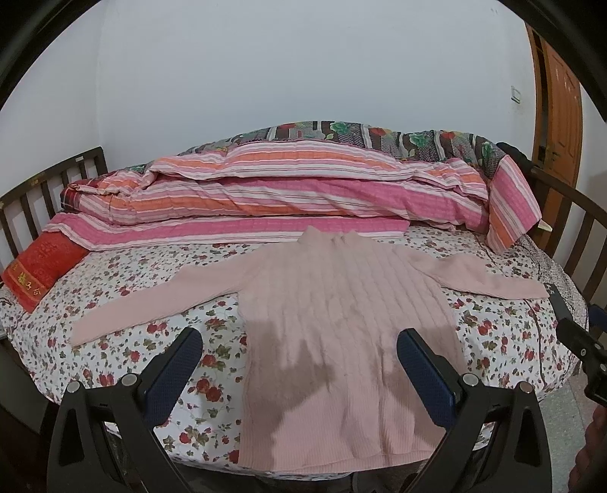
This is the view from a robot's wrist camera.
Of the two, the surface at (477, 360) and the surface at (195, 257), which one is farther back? surface at (195, 257)
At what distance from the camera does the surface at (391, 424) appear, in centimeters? 21.8
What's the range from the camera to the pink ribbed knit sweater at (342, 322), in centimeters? 34.6
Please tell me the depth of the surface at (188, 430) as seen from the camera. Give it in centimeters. 21.4
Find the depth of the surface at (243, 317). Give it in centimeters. 36.1
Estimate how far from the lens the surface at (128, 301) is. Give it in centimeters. 37.1
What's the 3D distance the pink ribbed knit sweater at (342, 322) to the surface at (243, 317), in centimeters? 15.5
